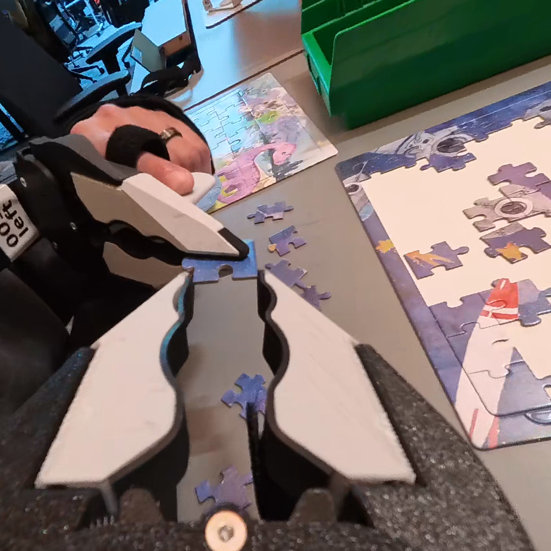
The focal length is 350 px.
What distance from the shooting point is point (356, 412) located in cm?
7.5

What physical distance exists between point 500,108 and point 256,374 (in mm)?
345

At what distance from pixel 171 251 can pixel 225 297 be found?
15.3 centimetres

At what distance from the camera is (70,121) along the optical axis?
0.926m

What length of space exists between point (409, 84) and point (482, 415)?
344 mm

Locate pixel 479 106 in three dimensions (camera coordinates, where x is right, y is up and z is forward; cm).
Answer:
(19.5, 16.1, 39.8)

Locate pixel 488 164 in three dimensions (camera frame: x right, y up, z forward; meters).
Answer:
(0.177, 0.091, 0.342)

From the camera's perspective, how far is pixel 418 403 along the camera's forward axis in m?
0.080

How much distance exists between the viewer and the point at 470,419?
8.17 inches

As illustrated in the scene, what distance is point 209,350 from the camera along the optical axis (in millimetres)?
288

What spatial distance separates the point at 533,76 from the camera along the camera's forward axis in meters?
0.405

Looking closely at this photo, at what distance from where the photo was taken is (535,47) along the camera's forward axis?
0.409m

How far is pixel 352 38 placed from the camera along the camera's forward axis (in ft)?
1.199

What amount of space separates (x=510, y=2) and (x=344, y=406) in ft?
1.441

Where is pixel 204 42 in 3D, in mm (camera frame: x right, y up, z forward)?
(-184, 542, 877)

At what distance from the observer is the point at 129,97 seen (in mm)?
241

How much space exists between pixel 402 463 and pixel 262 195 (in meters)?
0.373
